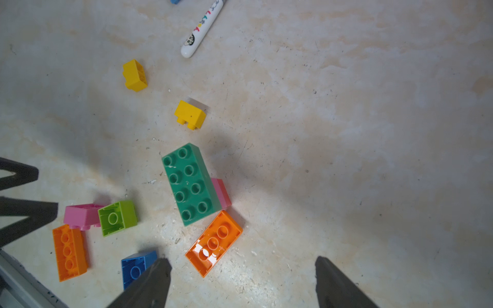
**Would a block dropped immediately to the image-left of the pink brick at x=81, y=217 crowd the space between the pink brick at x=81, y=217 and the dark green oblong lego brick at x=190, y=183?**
No.

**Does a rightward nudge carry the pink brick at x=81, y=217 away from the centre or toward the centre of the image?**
Toward the centre.

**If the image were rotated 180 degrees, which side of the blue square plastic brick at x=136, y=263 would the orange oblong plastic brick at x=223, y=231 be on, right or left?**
Left.

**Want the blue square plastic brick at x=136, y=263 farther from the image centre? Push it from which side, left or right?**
Right.

